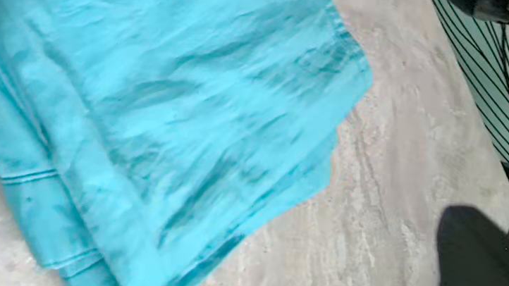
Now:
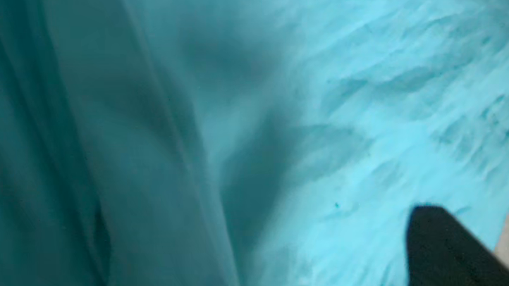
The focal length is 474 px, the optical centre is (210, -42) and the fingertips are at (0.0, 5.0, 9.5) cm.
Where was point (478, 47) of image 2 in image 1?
[281, 23]
